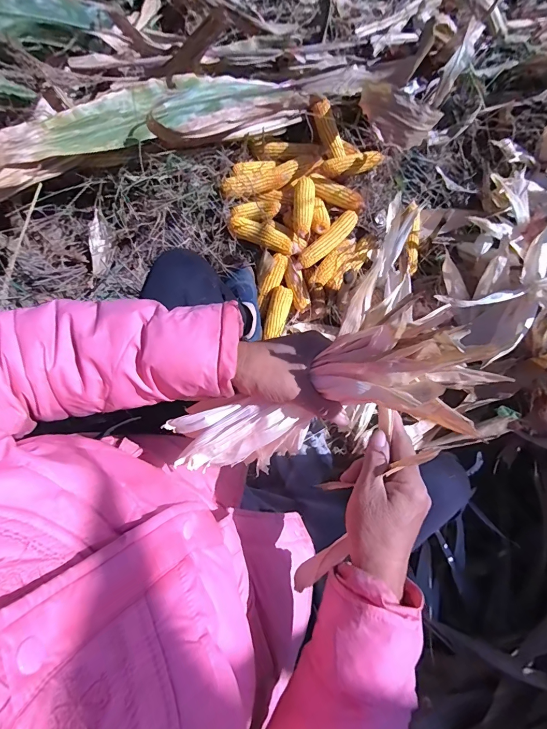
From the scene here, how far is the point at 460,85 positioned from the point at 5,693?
55.20 inches

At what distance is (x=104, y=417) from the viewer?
1.276 feet

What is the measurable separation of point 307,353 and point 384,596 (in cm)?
18.3

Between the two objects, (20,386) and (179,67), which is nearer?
(20,386)

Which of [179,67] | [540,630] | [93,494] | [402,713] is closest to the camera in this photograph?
[93,494]

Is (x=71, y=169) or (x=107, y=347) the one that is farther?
(x=71, y=169)

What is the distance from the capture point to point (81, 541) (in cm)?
19.2

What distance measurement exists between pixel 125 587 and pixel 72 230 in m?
1.06

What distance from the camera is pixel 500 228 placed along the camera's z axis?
90.3cm

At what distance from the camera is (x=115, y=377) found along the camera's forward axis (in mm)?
289

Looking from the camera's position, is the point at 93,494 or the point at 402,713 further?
the point at 402,713

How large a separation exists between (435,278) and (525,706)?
862mm

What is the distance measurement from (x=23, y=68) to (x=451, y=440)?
1.22 meters

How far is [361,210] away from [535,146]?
62.0cm

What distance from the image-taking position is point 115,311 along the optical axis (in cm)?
29.2

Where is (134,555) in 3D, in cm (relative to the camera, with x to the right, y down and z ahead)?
(-7.8, 10.8, 19.8)

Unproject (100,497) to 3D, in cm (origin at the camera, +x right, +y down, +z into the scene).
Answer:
(-10.5, 8.1, 21.2)

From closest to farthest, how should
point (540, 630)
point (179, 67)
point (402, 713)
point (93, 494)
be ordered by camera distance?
point (93, 494) < point (402, 713) < point (540, 630) < point (179, 67)

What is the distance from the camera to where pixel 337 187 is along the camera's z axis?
941 millimetres

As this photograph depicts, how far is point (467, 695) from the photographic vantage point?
62.0 centimetres

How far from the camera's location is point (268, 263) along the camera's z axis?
36.30 inches

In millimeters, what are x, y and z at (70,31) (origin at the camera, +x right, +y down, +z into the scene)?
(-506, -830, 873)

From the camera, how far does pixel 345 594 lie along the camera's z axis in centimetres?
26.4
